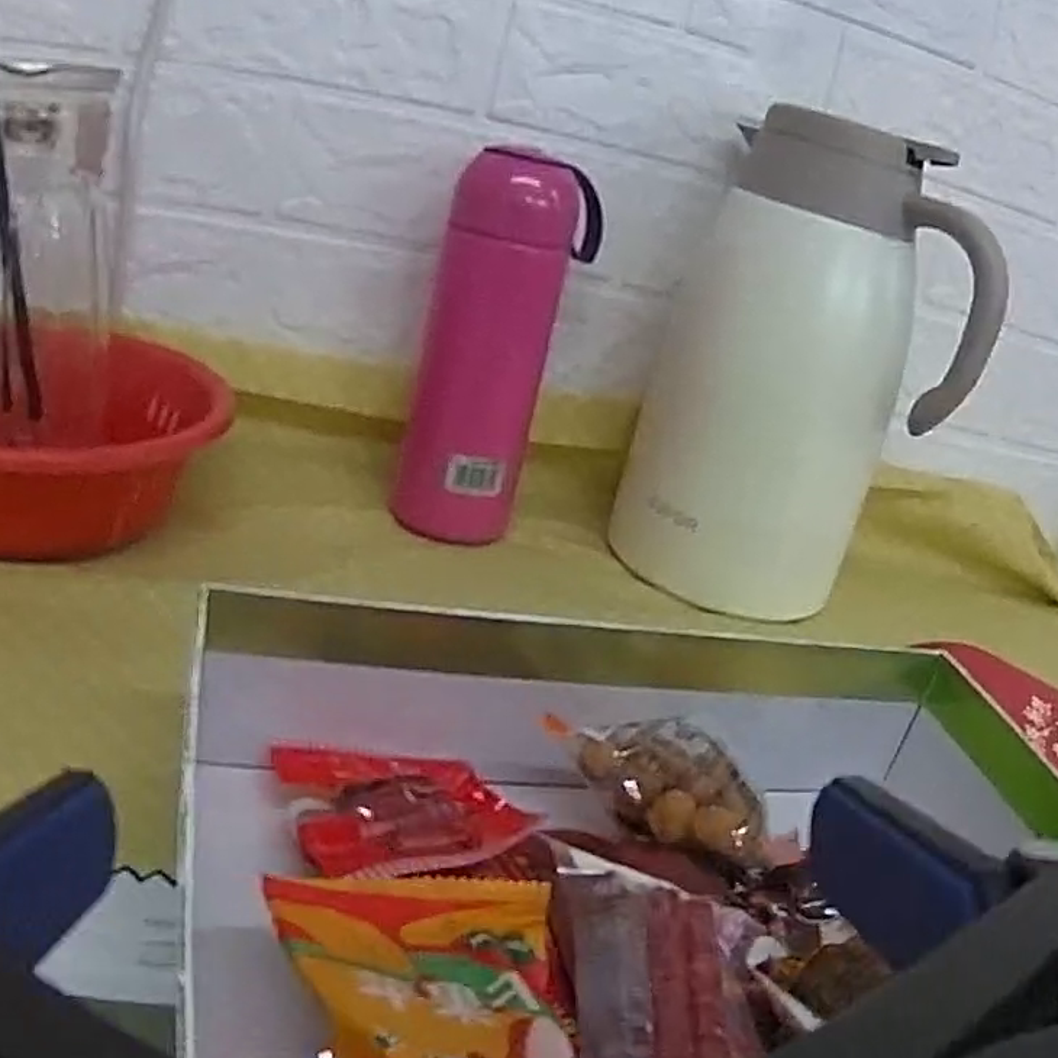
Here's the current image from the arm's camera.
> Would cropping away the right half of the photo leave the cream thermos jug in it?
No
> If you faced the camera, which of your ears, left or right, would be farther from the red basket seen at (2,503)?
Left
> If the photo were cut vertically halfway between the pink bottle seen at (509,248) and the cream thermos jug, would the cream thermos jug be on the left or right piece?
Right
